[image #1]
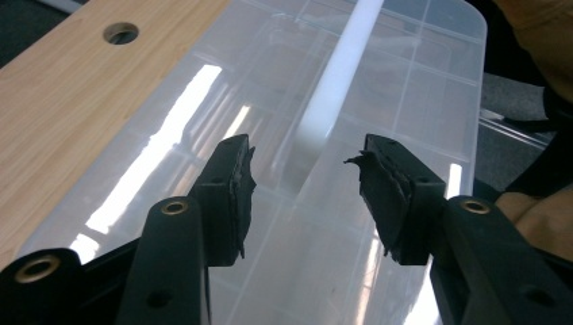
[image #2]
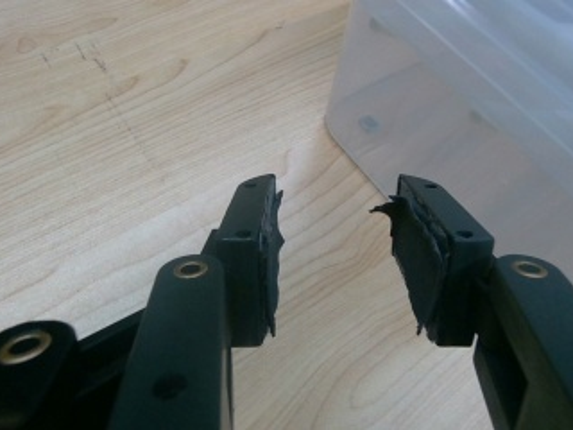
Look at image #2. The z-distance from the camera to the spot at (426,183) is 0.10m.
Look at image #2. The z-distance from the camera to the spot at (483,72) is 0.13m.
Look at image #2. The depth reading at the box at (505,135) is 0.13m.
